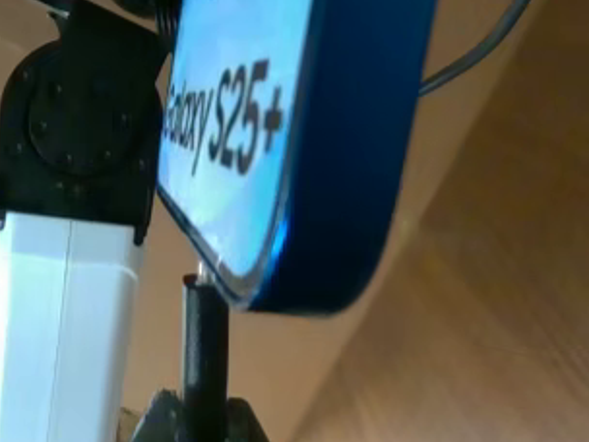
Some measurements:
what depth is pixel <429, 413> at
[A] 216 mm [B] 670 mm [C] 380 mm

B

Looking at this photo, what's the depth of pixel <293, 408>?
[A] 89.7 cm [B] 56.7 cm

A

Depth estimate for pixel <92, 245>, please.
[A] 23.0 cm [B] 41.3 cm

A

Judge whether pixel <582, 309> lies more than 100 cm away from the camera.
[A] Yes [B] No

B

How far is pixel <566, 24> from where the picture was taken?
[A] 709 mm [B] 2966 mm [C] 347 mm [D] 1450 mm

A

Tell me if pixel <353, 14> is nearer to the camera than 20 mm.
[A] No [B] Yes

A

